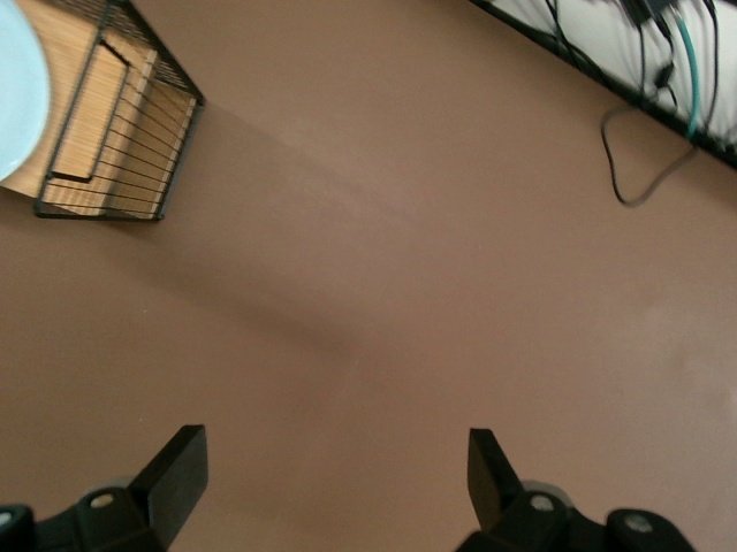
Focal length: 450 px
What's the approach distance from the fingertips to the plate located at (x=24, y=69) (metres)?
0.22
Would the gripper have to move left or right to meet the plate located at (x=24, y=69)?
left
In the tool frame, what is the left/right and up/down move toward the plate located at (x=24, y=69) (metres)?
0.27 left, 0.20 up
